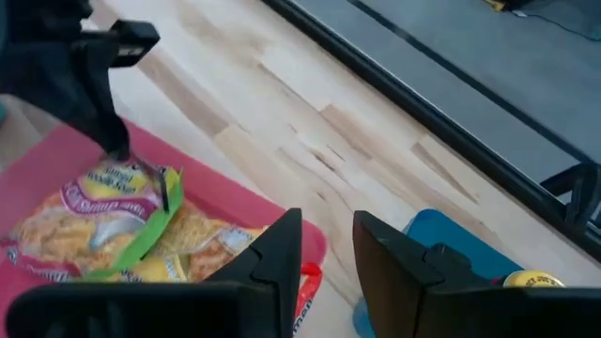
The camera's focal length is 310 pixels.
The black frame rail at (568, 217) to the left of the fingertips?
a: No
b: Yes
a: No
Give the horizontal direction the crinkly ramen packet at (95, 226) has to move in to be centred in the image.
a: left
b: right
b: right
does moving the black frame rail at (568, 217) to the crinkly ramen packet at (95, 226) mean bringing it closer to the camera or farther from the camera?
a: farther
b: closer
b: closer
